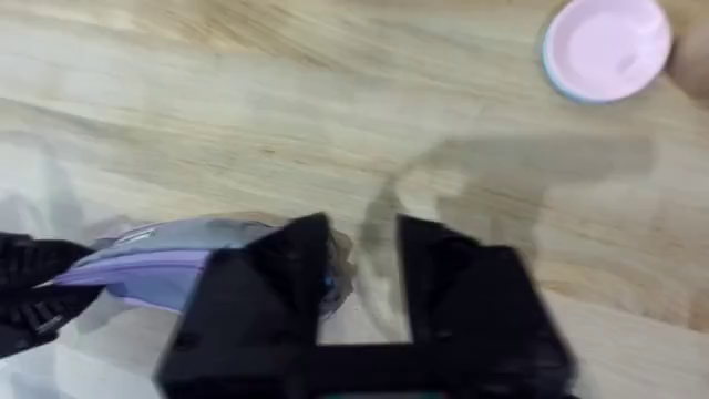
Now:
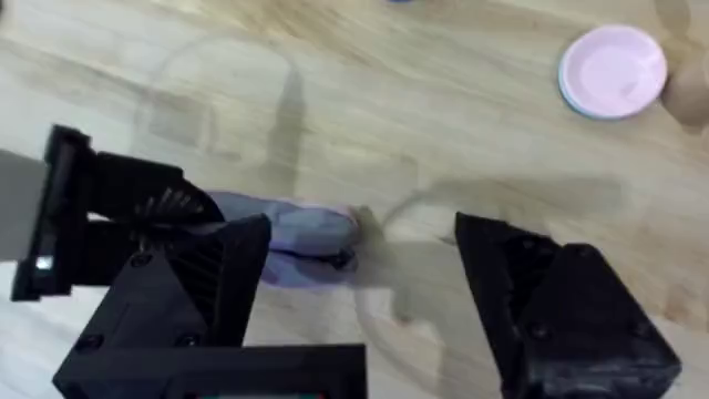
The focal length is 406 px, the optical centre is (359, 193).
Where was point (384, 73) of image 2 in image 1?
[345, 76]
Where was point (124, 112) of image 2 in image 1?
[72, 150]
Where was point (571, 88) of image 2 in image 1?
[558, 69]
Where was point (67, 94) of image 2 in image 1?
[10, 136]
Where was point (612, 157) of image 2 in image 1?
[613, 146]
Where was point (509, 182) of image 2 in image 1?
[497, 186]
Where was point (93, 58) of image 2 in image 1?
[32, 93]
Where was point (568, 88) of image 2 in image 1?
[555, 69]
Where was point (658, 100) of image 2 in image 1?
[663, 73]
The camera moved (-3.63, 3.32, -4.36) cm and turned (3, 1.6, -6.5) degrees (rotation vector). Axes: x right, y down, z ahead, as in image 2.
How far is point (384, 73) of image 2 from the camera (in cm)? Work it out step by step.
Same point in image 1: (345, 76)
Lens distortion: small
Without the rotation = (345, 76) rotated by (-3, -1.6, 6.5) degrees = (346, 97)
Parallax in x = 346 − 384 = -38 px
Pixels from centre = 346 − 359 = -13 px
Depth = (focal length × move right − pixels from centre × move ahead) / parallax = (406 × (-3.63) − (-13) × (-4.36)) / (-38) = (-1473.78 − 56.68) / (-38) = -1530.46 / (-38) = 40.3 cm
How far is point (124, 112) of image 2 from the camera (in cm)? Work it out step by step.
Same point in image 1: (72, 150)
Lens distortion: small
Without the rotation = (72, 150) rotated by (-3, -1.6, 6.5) degrees = (62, 137)
Parallax in x = 62 − 124 = -62 px
Pixels from centre = 62 − 359 = -297 px
Depth = (focal length × move right − pixels from centre × move ahead) / parallax = (406 × (-3.63) − (-297) × (-4.36)) / (-62) = (-1473.78 − 1294.92) / (-62) = -2768.7 / (-62) = 44.7 cm
